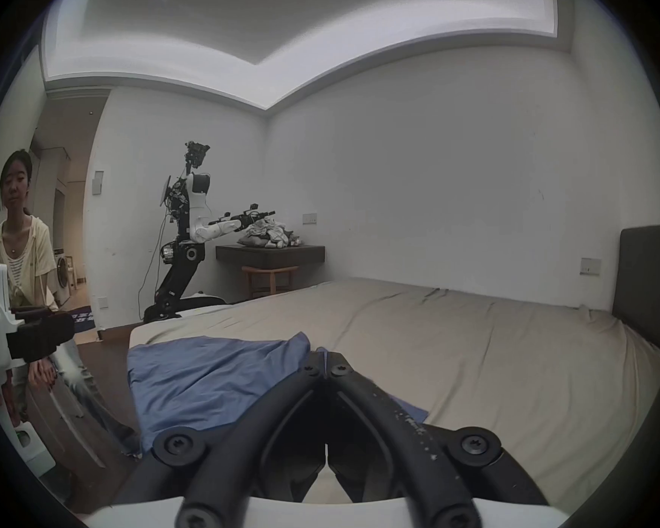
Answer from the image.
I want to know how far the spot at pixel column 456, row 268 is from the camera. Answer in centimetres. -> 118 centimeters
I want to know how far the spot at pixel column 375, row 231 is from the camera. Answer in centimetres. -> 152 centimeters
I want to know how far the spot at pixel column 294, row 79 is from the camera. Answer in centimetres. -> 163 centimeters
